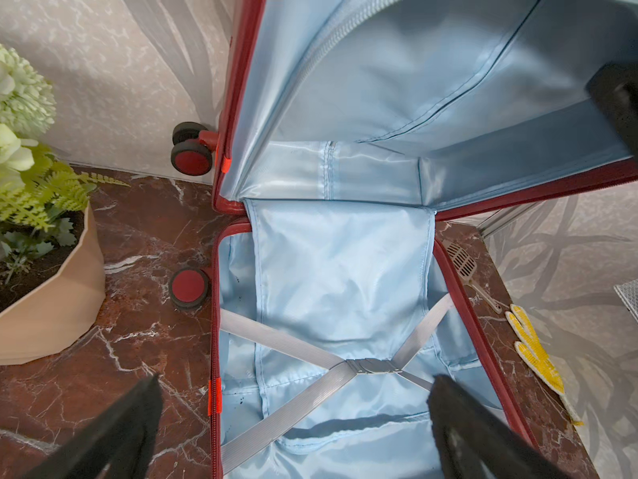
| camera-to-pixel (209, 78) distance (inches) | 16 |
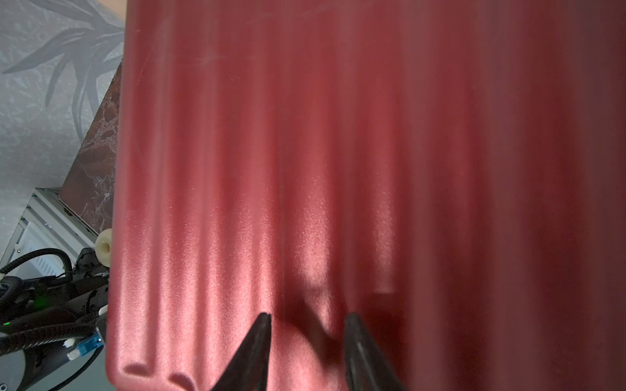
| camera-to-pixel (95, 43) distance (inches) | 19 |
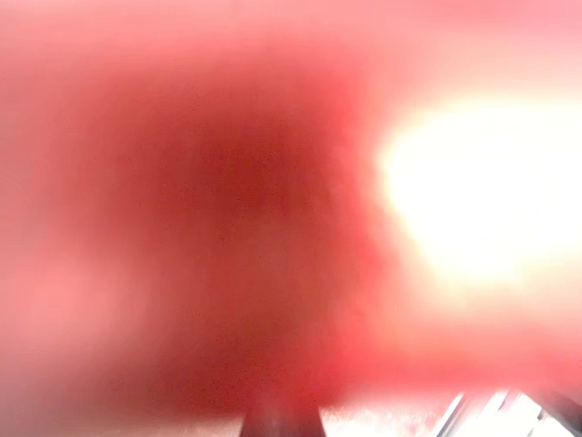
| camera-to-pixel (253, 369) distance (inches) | 5 |
